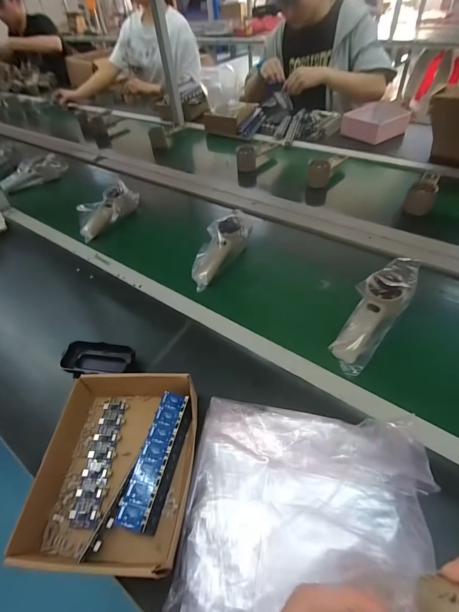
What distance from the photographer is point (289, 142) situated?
3.441ft

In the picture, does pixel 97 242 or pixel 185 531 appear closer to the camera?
pixel 185 531

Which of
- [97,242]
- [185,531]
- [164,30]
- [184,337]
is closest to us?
[185,531]

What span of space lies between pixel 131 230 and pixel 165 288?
24.7cm

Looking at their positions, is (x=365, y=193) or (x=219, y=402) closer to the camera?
(x=219, y=402)

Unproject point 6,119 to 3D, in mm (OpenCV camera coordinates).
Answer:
(-1344, -1125, 1910)

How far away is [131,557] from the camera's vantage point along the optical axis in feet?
1.090

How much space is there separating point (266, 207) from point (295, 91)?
72.0 centimetres

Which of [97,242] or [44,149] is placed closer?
[97,242]

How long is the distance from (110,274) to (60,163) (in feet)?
2.153

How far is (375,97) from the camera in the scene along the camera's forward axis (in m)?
1.211

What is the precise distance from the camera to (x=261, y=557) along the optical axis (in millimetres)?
319

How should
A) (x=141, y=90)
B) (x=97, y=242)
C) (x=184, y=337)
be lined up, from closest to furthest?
(x=184, y=337), (x=97, y=242), (x=141, y=90)

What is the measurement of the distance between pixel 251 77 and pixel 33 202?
107.7 centimetres

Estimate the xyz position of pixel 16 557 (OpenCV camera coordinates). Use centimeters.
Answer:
(-20.8, 24.5, 30.9)

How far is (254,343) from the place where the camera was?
1.660ft

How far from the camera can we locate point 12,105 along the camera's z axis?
2.066 metres

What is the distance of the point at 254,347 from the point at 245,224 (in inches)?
10.57

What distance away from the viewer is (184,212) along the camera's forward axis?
2.561ft

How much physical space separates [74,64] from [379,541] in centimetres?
288.0

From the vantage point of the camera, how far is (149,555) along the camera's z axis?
0.335 m

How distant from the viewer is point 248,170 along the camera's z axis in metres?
0.965

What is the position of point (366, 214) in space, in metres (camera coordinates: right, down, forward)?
(0.500, -0.335, 1.161)
